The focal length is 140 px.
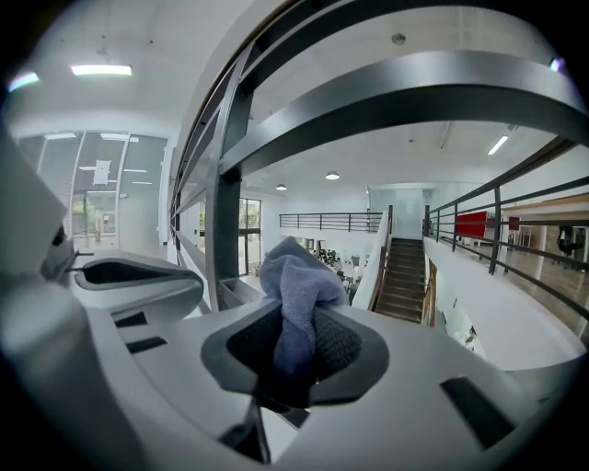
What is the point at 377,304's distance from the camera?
3.262 m

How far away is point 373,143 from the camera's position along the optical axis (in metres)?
4.409

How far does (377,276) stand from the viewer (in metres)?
3.373

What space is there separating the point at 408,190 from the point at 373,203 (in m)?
1.977

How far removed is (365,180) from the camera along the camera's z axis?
5.684 metres

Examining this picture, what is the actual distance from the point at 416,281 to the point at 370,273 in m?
2.361

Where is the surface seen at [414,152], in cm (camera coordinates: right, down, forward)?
(490.1, -330.5, 414.5)

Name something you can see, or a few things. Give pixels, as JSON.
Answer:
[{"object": "cloth", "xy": [293, 285]}]

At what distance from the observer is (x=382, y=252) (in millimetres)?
3590

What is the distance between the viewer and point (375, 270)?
2.863 m

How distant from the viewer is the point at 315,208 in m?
7.743

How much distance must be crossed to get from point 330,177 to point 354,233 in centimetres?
279.4

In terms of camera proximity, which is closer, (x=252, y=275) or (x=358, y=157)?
(x=358, y=157)

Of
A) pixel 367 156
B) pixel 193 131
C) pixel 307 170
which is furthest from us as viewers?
pixel 307 170

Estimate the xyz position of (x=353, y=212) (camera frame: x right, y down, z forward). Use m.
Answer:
(2.891, -1.030, 6.426)

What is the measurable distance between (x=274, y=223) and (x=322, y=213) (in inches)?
136.51

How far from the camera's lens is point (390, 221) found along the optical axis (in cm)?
498.9

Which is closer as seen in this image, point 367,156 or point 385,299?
point 385,299
